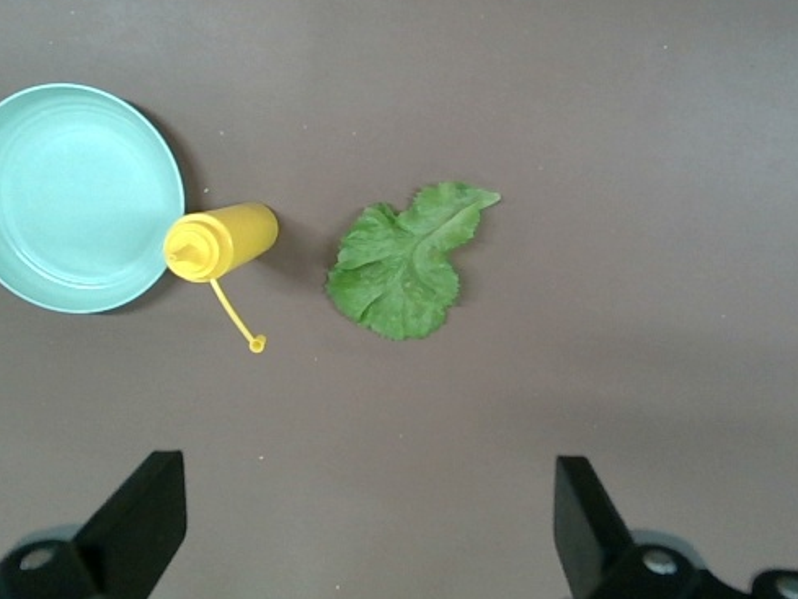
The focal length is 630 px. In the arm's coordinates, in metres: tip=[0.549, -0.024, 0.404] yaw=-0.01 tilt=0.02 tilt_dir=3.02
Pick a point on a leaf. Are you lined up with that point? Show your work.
Leaf: at (392, 281)
Going straight down, the gripper lands at: (411, 257)
Error right in the picture ≈ -0.017 m
Error up in the picture ≈ -0.022 m
Picture right, in the arm's axes = (cos(yaw), sin(yaw)) = (cos(-0.01), sin(-0.01)) = (1.000, -0.010)
Picture up, in the arm's axes = (-sin(yaw), cos(yaw)) = (0.010, 1.000)
Move = error right · picture right + error up · picture up = -0.017 · (1.000, -0.010) + (-0.022) · (0.010, 1.000) = (-0.017, -0.022) m
Target = tip + move = (0.549, -0.024) + (-0.017, -0.022) = (0.532, -0.046) m
Distance to move = √((-0.017)² + (-0.022)²) = 0.028 m
Lined up (within 0.02 m)? 0.028 ≥ 0.02, so no
